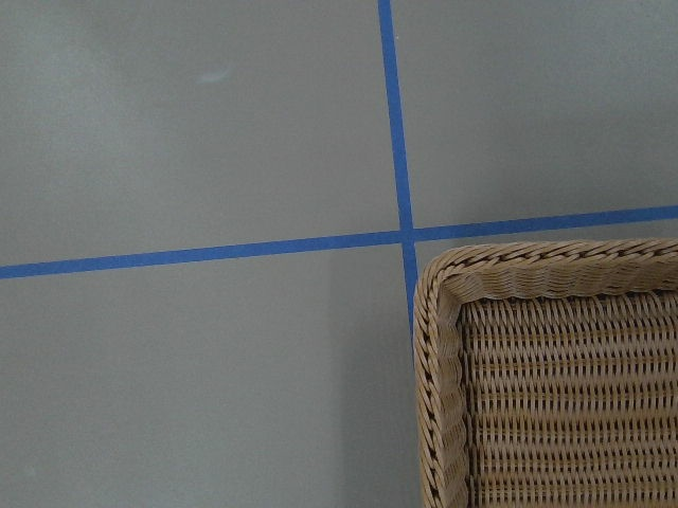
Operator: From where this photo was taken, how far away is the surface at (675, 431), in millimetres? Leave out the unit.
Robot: 345
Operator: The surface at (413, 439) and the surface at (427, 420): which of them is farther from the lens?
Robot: surface at (413, 439)
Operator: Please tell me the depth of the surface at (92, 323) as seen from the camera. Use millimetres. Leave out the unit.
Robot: 398
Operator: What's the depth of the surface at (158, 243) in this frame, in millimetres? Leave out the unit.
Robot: 400
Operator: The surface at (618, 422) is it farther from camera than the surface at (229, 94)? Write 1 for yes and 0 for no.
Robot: 0
